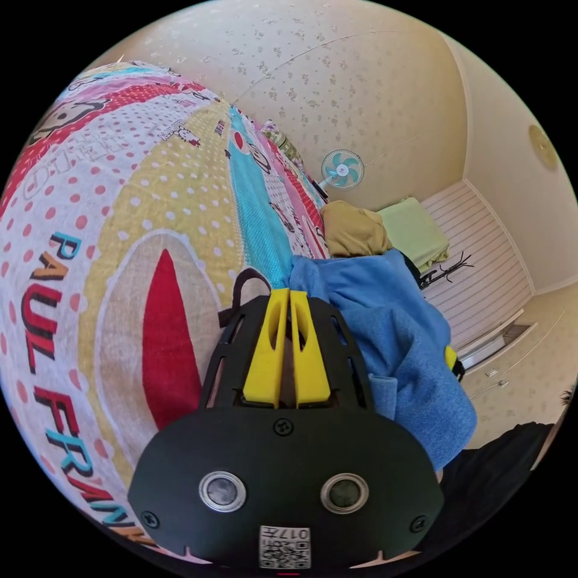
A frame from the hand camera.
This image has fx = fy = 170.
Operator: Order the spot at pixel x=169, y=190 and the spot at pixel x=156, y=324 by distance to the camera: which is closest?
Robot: Should be the spot at pixel x=156, y=324.
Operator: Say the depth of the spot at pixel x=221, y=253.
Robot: Roughly 14.5 cm from the viewpoint.
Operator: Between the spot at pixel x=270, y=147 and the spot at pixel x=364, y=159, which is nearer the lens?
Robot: The spot at pixel x=270, y=147, I think.
